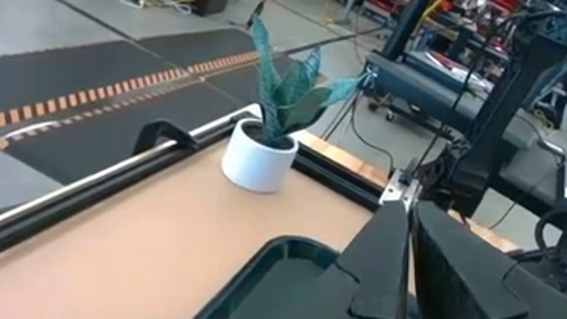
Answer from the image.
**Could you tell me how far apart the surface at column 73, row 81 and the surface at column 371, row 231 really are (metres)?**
2.6 m

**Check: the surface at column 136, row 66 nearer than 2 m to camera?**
nope

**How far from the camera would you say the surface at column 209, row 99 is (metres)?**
2.8 m

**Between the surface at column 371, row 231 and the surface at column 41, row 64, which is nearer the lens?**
the surface at column 371, row 231

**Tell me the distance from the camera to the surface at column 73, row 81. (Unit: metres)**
2.5 m

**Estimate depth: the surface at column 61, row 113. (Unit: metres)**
2.2 m

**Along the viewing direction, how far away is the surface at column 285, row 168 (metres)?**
0.8 m

